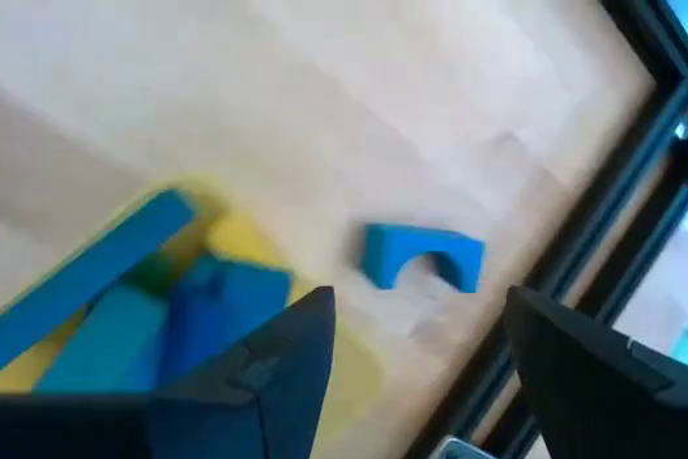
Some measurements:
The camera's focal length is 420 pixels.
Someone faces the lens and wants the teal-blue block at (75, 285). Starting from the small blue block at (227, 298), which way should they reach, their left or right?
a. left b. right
b.
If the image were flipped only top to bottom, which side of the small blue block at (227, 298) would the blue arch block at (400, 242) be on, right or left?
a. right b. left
a.
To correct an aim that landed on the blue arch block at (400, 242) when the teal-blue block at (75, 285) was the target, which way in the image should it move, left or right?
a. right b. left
b.
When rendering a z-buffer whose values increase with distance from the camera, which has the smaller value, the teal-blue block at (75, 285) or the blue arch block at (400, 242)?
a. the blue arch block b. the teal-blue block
b.
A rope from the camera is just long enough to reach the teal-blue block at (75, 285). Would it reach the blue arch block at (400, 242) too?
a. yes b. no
b.
